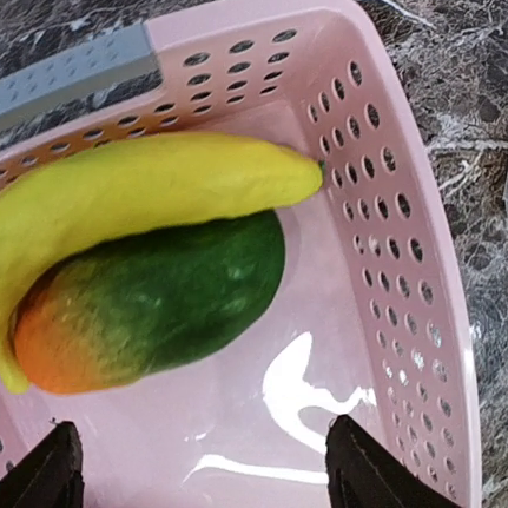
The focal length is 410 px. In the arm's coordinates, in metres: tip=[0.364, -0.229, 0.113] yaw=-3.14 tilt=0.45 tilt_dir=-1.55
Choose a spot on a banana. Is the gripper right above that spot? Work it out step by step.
Banana: at (116, 190)
Going straight down, the gripper lands at: (206, 346)
Offset right in the picture ≈ -0.026 m
Offset up in the picture ≈ 0.066 m
Picture right, in the arm's axes = (cos(yaw), sin(yaw)) = (cos(-3.14), sin(-3.14)) = (-1.000, -0.002)
Picture up, in the arm's axes = (-sin(yaw), cos(yaw)) = (0.002, -1.000)
Move = offset right × picture right + offset up × picture up = -0.026 × (-1.000, -0.002) + 0.066 × (0.002, -1.000) = (0.026, -0.066) m
Goal = tip + move = (0.364, -0.229) + (0.026, -0.066) = (0.390, -0.295) m
Distance to move = √(0.026² + (-0.066)²) = 0.071 m
Lined up (within 0.02 m)? 0.071 ≥ 0.02, so no
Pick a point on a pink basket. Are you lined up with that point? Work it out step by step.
Pink basket: at (362, 334)
Going straight down, the gripper lands at: (206, 346)
Offset right in the picture ≈ 0.077 m
Offset up in the picture ≈ 0.003 m
Picture right, in the arm's axes = (cos(yaw), sin(yaw)) = (cos(-3.14), sin(-3.14)) = (-1.000, -0.002)
Picture up, in the arm's axes = (-sin(yaw), cos(yaw)) = (0.002, -1.000)
Move = offset right × picture right + offset up × picture up = 0.077 × (-1.000, -0.002) + 0.003 × (0.002, -1.000) = (-0.077, -0.003) m
Goal = tip + move = (0.364, -0.229) + (-0.077, -0.003) = (0.287, -0.232) m
Distance to move = √((-0.077)² + (-0.003)²) = 0.077 m
Lined up (within 0.02 m)? 0.077 ≥ 0.02, so no
